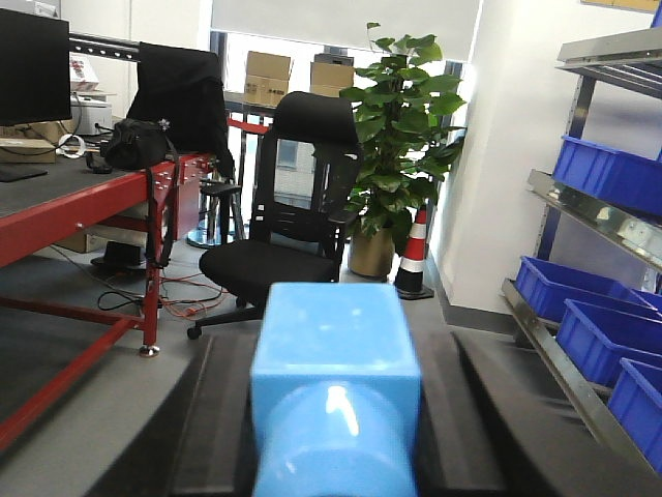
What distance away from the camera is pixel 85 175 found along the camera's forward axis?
5.376ft

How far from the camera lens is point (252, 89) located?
2.890 meters

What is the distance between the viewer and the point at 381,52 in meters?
3.287

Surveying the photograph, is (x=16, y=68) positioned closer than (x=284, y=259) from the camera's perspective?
Yes

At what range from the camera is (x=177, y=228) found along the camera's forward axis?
2.063 metres

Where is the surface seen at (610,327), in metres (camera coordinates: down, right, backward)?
(0.337, 0.979, -1.821)

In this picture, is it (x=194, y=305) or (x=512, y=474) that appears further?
(x=194, y=305)

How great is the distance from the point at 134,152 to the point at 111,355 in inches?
31.38

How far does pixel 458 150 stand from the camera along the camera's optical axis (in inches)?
109.56

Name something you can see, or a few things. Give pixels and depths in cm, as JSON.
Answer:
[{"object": "blue bins", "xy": [594, 338], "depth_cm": 162.0}, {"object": "blue block", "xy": [337, 338], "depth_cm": 9.1}]

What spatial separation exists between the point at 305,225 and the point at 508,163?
0.947 m

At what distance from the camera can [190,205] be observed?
7.156 ft

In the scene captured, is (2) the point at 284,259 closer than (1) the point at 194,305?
Yes

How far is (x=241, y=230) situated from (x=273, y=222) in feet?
0.777

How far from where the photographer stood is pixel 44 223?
1.286 m

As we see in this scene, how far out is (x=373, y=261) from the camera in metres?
2.981

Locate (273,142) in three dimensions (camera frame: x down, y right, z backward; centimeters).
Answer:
(-39.1, -25.1, -225.7)

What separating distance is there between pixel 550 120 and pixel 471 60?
0.844m
